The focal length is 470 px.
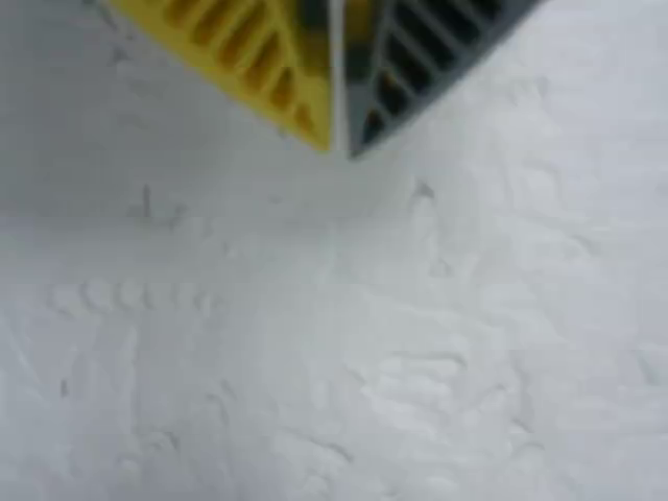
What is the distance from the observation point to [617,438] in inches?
5.70

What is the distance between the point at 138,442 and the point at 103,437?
0.037ft

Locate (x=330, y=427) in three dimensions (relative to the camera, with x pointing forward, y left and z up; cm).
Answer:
(14.9, -0.2, -5.7)

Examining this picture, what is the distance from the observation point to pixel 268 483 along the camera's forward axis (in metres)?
0.146

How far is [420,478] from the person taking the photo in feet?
0.473

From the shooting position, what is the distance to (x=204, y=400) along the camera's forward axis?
15.4cm

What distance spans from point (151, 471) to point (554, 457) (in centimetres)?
12.4

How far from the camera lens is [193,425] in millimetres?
152

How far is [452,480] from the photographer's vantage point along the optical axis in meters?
0.144

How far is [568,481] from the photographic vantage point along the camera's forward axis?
0.142m

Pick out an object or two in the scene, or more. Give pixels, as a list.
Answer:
- white foam sheet [344, 346]

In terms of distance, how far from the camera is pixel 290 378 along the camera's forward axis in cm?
15.4

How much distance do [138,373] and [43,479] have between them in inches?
1.68

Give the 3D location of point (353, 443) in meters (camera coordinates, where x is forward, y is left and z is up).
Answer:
(0.148, -0.009, -0.062)
